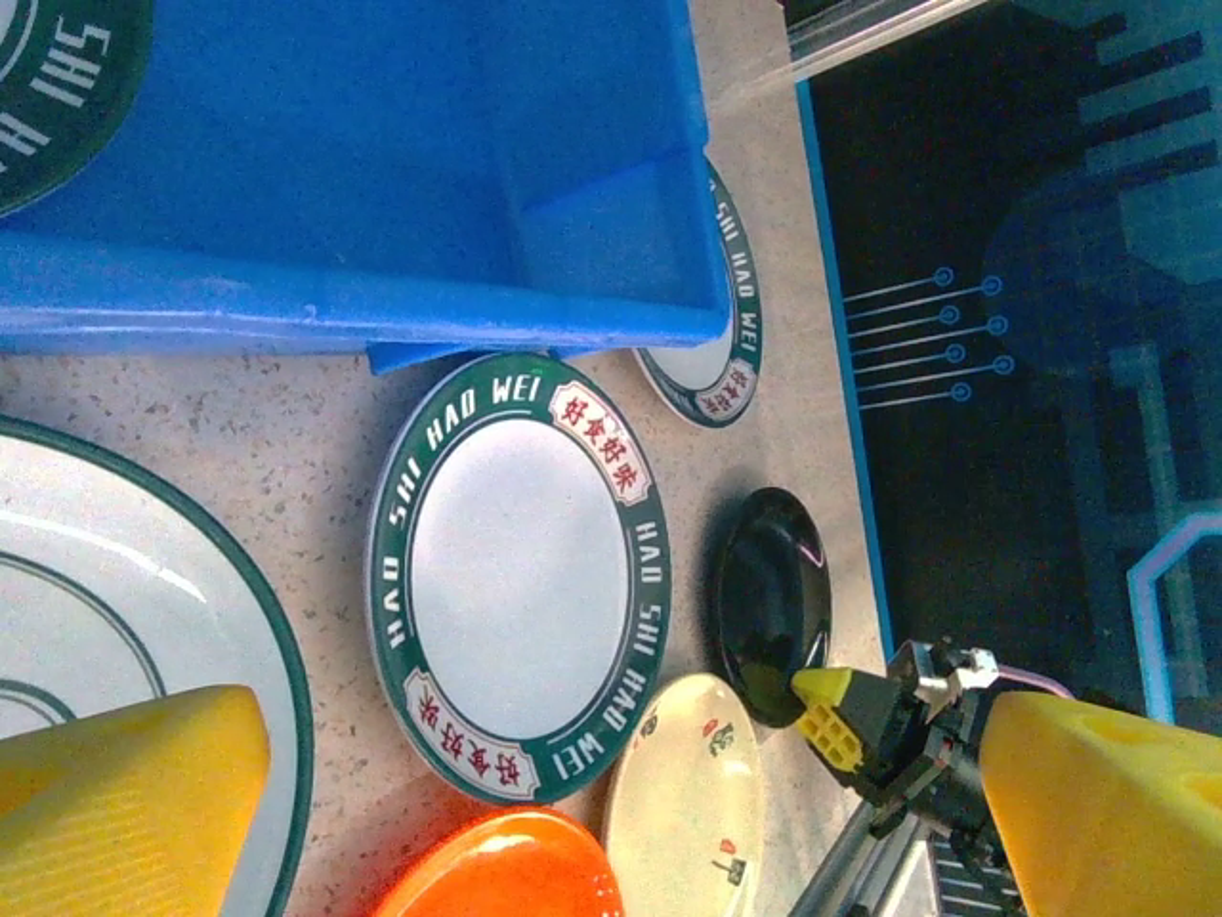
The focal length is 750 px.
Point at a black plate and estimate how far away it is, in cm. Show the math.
Location: (770, 577)
Edges: (772, 488), (772, 725)
Span in pixels = 725 − 488 = 237 px
Real span ≈ 15.0 cm
Distance = focal length × real span / span in pixels = 750 × 15.0 / 237 = 47.5 cm
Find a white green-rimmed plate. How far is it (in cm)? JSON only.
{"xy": [707, 381], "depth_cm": 46.2}
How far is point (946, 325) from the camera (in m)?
0.700
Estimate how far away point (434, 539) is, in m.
0.274
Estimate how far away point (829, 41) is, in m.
0.703
